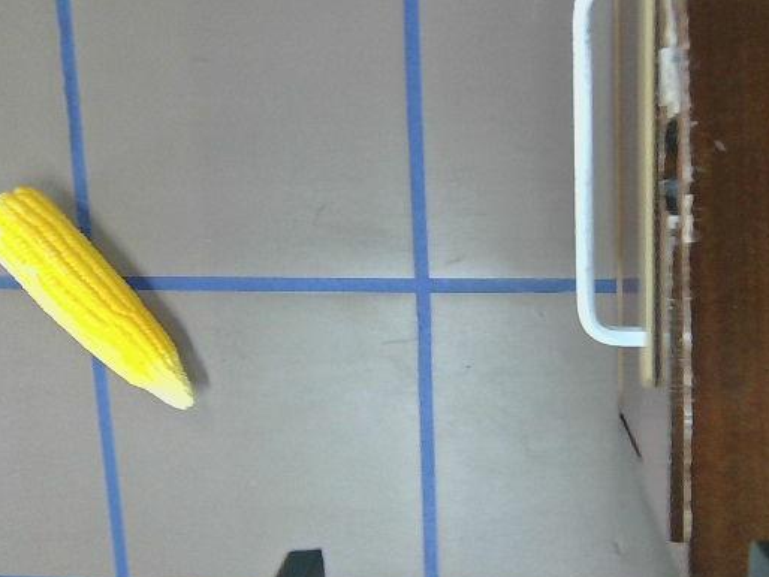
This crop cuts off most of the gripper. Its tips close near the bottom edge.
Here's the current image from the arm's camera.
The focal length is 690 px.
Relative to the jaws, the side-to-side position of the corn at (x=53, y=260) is thirty centimetres left.
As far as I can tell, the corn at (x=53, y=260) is forty-six centimetres from the camera.
